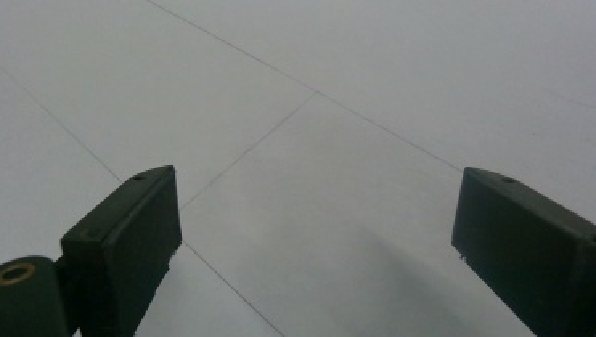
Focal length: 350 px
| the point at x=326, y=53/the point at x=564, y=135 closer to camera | point at x=564, y=135 |
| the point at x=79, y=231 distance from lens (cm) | 6.3 |
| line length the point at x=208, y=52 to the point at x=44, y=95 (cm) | 8.5 |
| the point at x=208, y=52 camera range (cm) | 18.9 |
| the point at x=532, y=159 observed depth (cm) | 14.9 |
